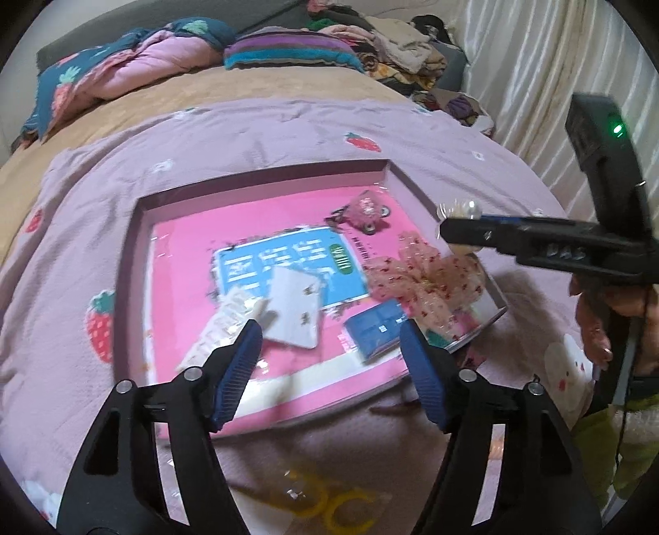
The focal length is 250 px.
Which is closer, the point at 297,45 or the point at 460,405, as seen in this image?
the point at 460,405

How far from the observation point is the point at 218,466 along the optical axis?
4.3cm

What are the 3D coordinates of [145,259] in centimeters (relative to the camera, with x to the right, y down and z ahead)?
(-17.7, -0.3, 19.9)

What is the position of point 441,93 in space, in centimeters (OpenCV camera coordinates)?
(73.0, -110.1, 126.1)

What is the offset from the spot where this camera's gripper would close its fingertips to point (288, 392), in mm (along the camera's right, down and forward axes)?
(-28, 54, 26)

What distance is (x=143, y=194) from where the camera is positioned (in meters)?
0.245

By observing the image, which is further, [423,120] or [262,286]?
[423,120]

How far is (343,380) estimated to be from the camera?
166 millimetres

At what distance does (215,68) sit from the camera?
2.565 ft

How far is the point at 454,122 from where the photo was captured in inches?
22.32

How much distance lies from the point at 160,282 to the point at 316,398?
0.164 m

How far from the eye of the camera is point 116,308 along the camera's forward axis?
135 mm

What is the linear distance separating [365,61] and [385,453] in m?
1.679

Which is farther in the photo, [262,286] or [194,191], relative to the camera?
[194,191]

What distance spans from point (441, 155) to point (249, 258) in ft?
1.244

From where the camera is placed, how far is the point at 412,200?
0.913 feet

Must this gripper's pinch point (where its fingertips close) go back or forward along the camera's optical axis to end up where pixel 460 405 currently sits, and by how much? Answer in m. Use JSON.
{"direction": "back", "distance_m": 0.070}

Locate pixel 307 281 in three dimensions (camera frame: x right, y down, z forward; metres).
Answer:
(-0.018, 0.015, 0.204)

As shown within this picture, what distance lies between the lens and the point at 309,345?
171 mm

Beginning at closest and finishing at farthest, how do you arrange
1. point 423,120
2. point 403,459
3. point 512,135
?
point 403,459 < point 423,120 < point 512,135

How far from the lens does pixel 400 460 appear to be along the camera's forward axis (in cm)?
13.3

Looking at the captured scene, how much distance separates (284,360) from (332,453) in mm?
75

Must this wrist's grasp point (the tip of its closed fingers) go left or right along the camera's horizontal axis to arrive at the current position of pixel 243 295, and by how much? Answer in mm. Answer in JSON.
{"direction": "left", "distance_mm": 54}

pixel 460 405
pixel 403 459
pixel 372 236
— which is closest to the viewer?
pixel 460 405

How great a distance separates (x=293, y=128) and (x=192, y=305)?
33.1 centimetres

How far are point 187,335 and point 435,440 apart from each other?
20.5 centimetres

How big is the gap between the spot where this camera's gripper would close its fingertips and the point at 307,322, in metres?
0.053
